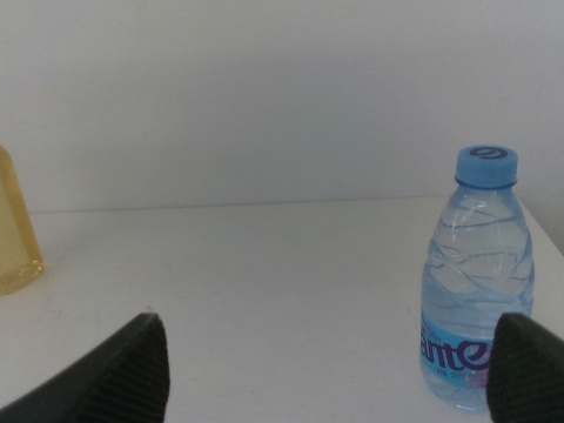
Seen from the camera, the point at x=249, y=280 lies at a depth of 48.7 cm.
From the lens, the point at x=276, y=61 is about 57.8 cm away.
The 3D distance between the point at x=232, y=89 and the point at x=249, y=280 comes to 22.8 cm.
